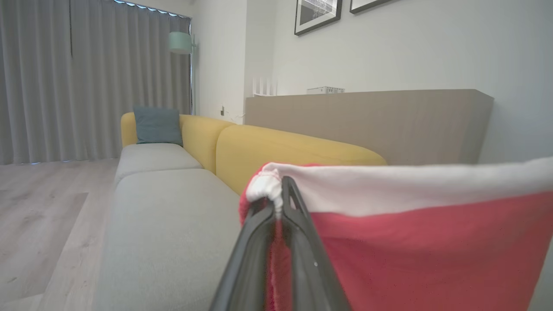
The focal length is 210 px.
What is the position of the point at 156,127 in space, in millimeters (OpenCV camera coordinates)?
(-1329, -417, 2315)

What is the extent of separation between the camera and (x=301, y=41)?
1.552 meters

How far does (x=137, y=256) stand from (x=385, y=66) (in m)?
1.292

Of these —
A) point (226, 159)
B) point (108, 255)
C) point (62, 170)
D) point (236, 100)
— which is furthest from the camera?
point (62, 170)

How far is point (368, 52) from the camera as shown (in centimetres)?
112.2

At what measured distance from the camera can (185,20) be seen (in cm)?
311.3

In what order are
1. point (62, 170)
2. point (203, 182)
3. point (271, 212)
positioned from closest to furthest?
1. point (271, 212)
2. point (203, 182)
3. point (62, 170)

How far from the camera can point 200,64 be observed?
2791mm

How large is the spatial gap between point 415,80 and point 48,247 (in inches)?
79.73

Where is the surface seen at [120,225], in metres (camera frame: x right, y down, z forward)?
(-0.552, 0.216, 0.732)

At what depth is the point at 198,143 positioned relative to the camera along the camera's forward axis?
1850 mm

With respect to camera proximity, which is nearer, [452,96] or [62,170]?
[452,96]

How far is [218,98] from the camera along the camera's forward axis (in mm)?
2308

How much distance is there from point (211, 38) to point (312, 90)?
1.874m

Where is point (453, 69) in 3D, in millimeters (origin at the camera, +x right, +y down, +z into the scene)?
(711, -384, 816)

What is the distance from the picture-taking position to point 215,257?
1.959 ft

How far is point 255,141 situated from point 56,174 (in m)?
2.450

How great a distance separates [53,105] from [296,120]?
3.131 metres

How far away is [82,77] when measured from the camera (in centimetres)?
256.3

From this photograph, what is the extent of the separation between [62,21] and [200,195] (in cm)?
319.7

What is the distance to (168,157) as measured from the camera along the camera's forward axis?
1.671 m

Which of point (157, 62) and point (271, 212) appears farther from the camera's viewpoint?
point (157, 62)

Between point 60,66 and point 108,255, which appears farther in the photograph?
point 60,66
